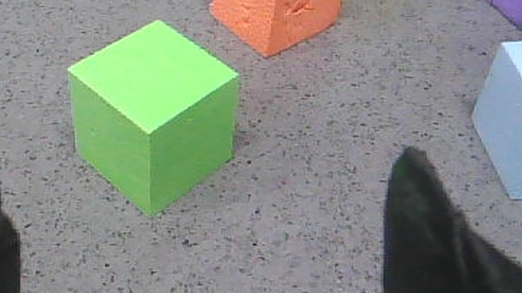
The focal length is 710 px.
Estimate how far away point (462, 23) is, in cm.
48.9
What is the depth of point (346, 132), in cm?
40.7
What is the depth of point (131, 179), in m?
0.349
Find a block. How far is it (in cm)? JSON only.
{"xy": [153, 100], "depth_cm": 33.0}
